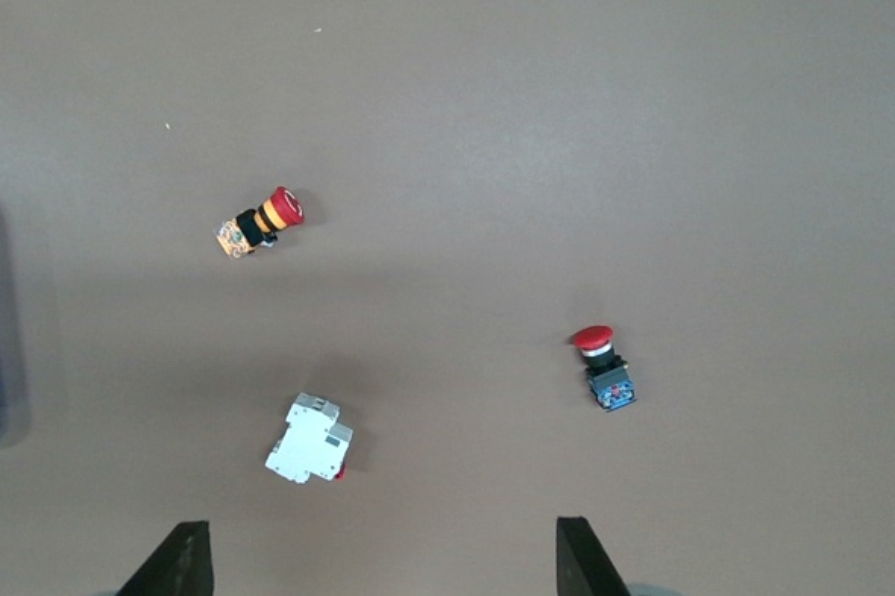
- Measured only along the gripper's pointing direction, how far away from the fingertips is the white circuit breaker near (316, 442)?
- 39.7 cm
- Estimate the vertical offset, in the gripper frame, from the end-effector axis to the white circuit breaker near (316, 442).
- Down by 10.9 cm
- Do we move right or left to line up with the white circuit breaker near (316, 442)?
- Left
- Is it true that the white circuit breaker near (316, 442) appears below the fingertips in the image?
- No
